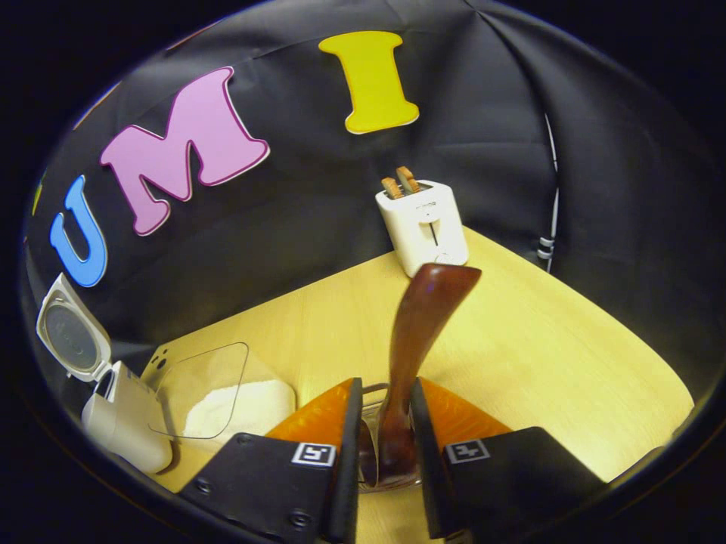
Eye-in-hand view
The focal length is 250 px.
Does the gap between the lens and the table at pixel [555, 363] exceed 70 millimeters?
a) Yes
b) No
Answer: a
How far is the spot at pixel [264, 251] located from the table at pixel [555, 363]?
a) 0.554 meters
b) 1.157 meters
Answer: a
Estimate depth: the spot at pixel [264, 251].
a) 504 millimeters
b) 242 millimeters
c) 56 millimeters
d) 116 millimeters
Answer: a
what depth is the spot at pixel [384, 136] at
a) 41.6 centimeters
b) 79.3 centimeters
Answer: a
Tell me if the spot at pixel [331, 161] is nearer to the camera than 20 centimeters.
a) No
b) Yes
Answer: a
